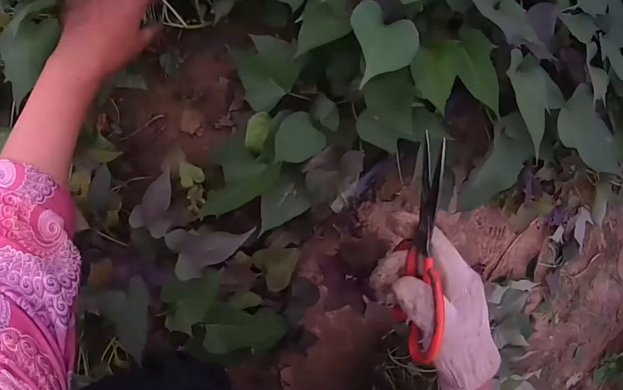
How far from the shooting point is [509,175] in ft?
1.403

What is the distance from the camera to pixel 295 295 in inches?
18.59

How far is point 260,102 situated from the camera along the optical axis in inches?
14.75

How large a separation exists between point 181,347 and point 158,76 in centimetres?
33.2

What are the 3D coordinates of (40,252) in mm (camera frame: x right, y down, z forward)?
(-190, 42, 216)

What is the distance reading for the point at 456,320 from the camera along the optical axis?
0.832 feet

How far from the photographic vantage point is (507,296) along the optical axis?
57.8 centimetres

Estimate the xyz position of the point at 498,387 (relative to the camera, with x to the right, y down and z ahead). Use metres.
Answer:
(0.324, 0.294, 0.502)

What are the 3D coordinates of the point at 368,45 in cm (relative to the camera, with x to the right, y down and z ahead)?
(4.7, -11.0, 26.5)

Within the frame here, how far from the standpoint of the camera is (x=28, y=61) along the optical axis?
0.241 meters

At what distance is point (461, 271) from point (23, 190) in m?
0.335

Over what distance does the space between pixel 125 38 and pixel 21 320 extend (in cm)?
24.8

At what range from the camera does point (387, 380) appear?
50.7 cm

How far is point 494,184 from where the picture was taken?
0.436 m

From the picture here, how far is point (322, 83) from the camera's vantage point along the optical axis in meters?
0.388
